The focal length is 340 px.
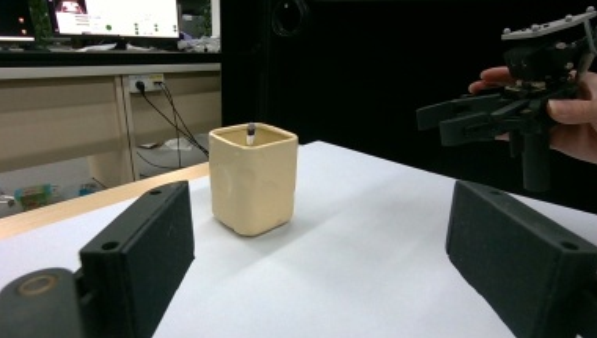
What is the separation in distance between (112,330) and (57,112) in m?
1.616

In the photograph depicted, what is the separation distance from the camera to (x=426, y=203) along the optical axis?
49.7 cm

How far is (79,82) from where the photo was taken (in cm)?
138.3

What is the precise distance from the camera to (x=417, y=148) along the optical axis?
3.777 feet

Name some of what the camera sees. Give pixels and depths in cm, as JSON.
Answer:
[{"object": "monitor", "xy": [113, 11], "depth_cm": 169.6}, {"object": "cup", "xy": [253, 178], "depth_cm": 34.9}]

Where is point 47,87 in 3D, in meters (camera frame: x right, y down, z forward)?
(-0.975, -0.318, 1.309)

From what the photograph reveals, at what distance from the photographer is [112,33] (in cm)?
172.3

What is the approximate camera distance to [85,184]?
73.24 inches

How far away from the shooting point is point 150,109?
64.04 inches

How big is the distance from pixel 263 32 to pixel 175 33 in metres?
0.703

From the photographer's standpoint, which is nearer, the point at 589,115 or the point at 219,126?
the point at 589,115

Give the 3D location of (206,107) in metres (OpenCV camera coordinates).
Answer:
(-0.490, -0.325, 1.816)

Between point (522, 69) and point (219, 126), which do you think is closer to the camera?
point (522, 69)

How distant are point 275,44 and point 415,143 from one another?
72.0 centimetres

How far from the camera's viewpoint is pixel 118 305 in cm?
6.4

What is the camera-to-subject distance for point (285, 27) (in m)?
1.377

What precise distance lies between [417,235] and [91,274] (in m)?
0.399

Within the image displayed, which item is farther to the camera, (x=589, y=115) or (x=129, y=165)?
(x=129, y=165)
